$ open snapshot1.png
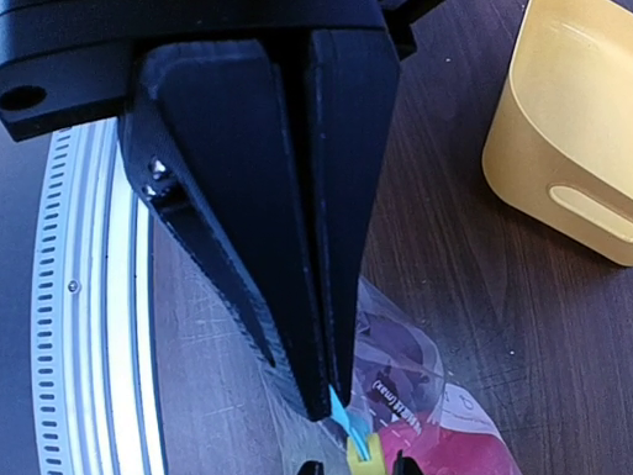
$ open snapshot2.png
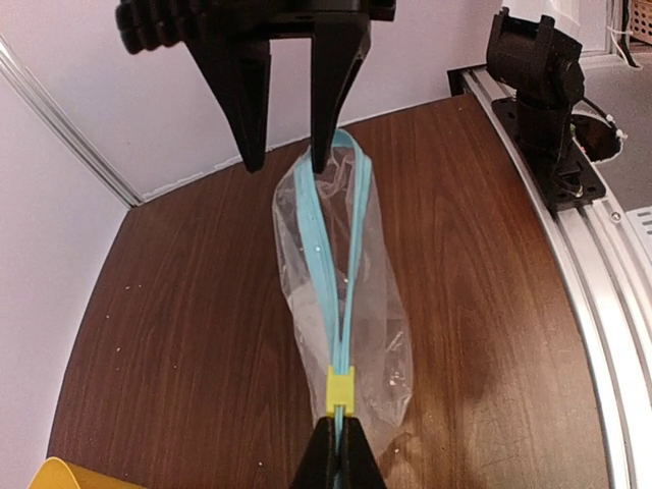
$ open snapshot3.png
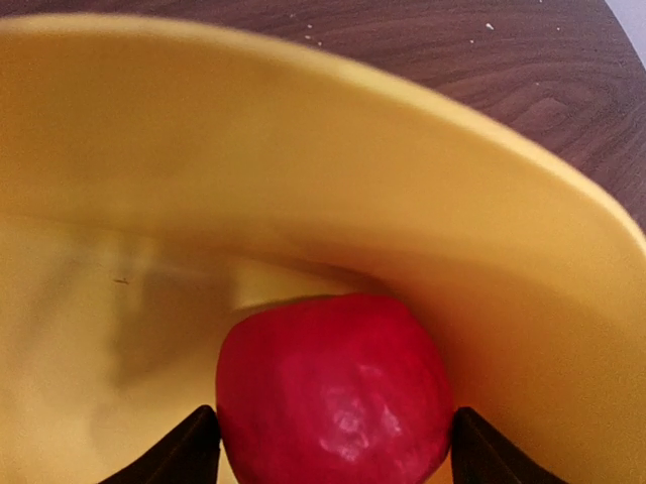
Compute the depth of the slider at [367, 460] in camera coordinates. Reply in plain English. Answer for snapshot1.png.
I'd estimate 8.6 cm.
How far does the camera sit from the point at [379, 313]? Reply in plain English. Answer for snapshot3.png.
Close to 8.9 cm.
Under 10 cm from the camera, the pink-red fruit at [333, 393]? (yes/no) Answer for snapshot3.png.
yes
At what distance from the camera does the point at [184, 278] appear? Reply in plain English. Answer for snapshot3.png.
The camera is 12.6 cm from the point at [184, 278].
